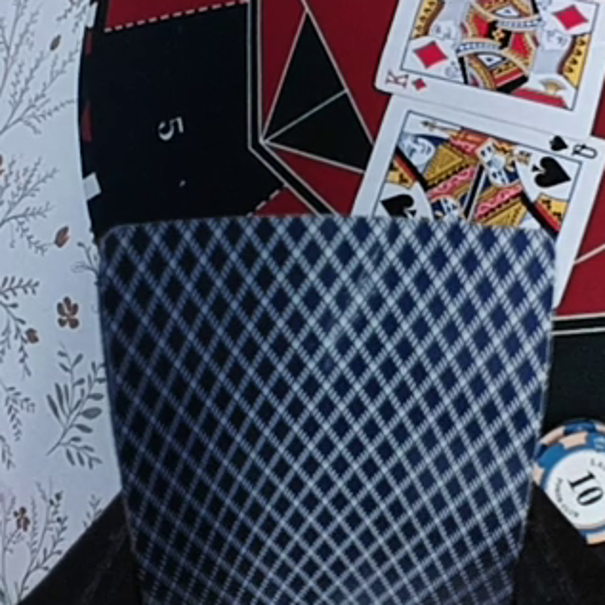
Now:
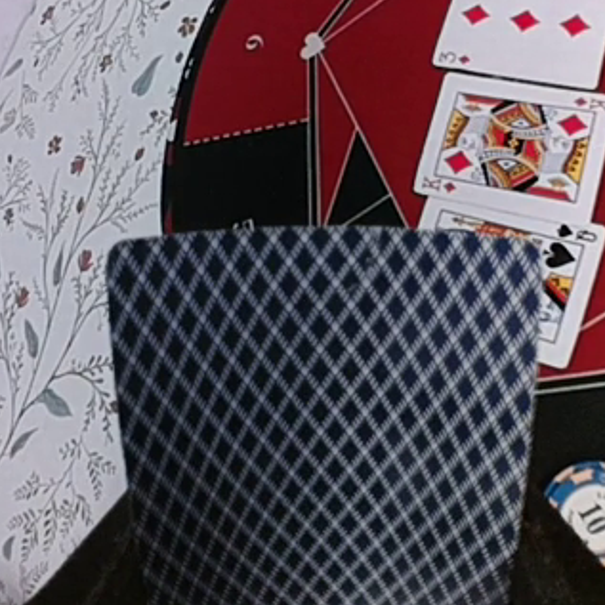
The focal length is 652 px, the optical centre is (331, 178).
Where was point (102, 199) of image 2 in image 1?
[14, 96]
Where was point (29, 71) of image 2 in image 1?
out of view
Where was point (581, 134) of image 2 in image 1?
[580, 29]
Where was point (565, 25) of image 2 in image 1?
out of view
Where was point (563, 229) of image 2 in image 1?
[557, 142]
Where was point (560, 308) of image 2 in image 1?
[550, 236]
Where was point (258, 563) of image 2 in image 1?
moved
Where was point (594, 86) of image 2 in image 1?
out of view
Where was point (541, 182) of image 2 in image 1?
[531, 83]
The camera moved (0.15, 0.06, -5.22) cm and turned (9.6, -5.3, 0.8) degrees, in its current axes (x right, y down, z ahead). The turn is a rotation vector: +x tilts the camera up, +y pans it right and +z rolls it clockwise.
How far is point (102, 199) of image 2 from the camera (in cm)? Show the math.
In image 1: (14, 96)
Lens distortion: too large to triangulate
Depth ≈ 41.7 cm
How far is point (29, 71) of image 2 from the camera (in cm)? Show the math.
In image 1: out of view, so can't triangulate
Depth ≈ 51.8 cm
